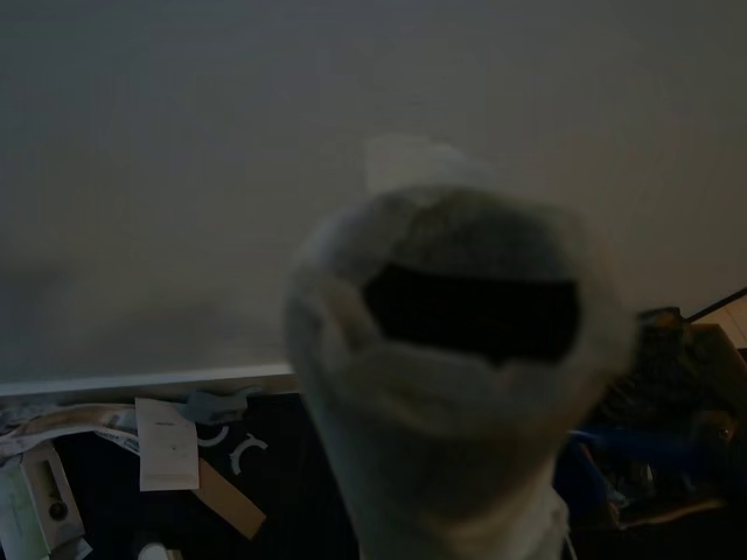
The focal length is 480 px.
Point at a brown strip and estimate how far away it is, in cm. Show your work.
Position in the image: (228, 503)
Edge pixels: (199, 477), (257, 528)
Span in the image = sqrt((257 - 199)^2 + (528 - 477)^2) = 77 px
Real span ≈ 12.2 cm
Depth = focal length * real span / span in the image = 480 * 12.2 / 77 = 76.1 cm
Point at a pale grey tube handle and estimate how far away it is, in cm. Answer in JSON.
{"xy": [454, 363], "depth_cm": 11.0}
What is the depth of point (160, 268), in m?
0.508
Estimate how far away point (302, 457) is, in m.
0.809
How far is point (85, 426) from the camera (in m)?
0.705
